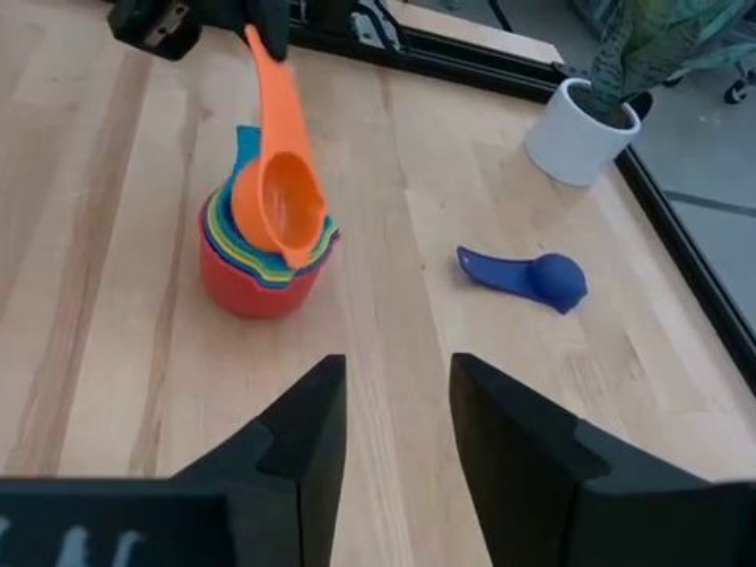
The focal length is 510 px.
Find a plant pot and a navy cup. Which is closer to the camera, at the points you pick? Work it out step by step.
Plant pot: at (583, 129), depth ≈ 50.7 cm
Navy cup: at (531, 276), depth ≈ 43.7 cm
Compare the depths: 43.7 < 50.7
Answer: navy cup
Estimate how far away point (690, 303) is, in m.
0.492
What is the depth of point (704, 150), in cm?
265.4
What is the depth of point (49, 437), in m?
0.262
